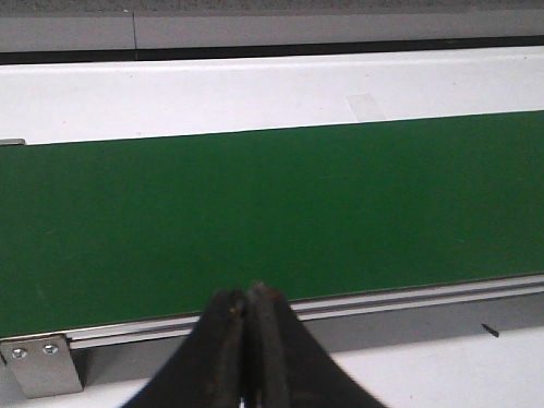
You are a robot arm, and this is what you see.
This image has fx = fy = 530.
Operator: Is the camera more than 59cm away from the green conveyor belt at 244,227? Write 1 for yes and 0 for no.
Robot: 0
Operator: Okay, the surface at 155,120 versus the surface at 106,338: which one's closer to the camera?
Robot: The surface at 106,338.
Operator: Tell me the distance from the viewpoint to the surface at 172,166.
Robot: Roughly 37.0cm.
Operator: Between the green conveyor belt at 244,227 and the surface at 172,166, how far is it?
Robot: Roughly 7.3cm.
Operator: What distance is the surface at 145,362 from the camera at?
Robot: Roughly 34.6cm.
